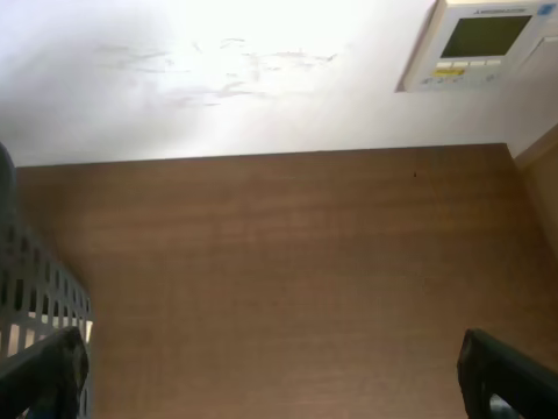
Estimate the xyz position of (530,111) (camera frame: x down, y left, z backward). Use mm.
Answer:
(-148, -378, -567)

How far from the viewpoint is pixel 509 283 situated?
1.713 feet

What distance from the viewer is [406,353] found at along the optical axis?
474mm

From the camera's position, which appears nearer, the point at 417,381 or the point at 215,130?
the point at 417,381

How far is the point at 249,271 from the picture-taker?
51.1 cm

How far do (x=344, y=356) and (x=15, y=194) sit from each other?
38.9cm

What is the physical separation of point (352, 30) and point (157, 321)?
0.415 meters

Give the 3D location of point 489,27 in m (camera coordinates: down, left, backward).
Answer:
(-0.193, -0.224, -0.400)

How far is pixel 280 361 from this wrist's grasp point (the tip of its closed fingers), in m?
0.396

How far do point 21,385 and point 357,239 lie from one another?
0.498 metres

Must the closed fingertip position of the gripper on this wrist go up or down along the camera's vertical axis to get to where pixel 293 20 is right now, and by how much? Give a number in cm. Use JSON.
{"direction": "up", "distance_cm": 23.2}

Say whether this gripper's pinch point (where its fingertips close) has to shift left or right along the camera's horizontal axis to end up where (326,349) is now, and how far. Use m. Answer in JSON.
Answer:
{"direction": "right", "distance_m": 0.060}

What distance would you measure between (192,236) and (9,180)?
0.959ft

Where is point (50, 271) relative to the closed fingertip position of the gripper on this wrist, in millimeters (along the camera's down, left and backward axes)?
(21, 204, -239)

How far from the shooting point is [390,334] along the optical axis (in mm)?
483

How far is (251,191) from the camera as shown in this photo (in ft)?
1.864

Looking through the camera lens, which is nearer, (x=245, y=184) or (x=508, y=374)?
(x=508, y=374)

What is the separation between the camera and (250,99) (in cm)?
49.0

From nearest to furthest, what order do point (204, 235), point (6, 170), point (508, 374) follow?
point (508, 374)
point (6, 170)
point (204, 235)

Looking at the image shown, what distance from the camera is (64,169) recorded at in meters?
0.569

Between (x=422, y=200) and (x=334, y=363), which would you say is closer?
(x=334, y=363)

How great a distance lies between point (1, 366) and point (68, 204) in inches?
21.17

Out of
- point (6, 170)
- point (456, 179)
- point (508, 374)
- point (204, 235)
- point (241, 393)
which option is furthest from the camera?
point (456, 179)

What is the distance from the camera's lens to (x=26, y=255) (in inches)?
11.11

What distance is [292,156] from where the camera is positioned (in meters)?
0.601

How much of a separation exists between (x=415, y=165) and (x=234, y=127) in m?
0.293

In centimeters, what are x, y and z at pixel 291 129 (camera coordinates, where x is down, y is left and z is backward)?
(-11.7, -1.8, -55.6)
